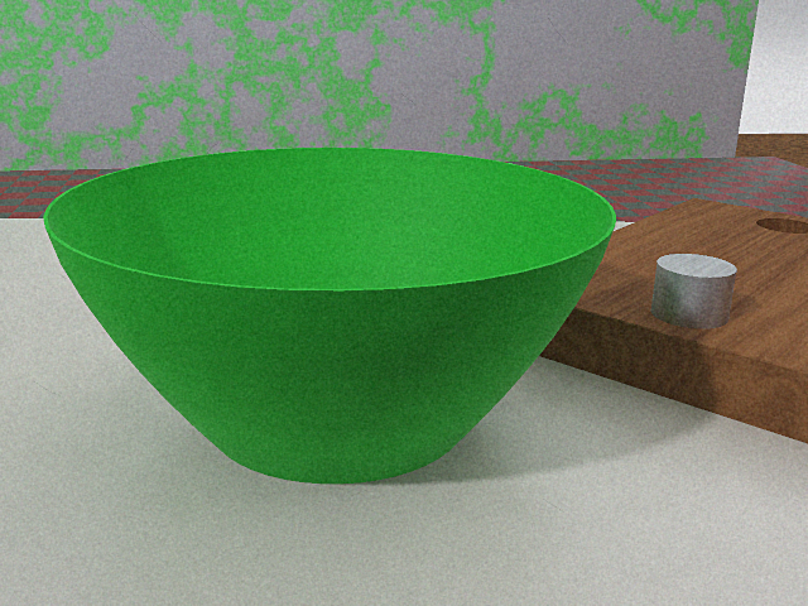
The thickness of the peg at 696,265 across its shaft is 2.9 centimetres.
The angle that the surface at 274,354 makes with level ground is 67°.
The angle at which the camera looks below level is 21°.
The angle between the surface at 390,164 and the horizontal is 76°.
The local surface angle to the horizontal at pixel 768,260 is 0°.
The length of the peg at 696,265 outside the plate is 2.0 centimetres.
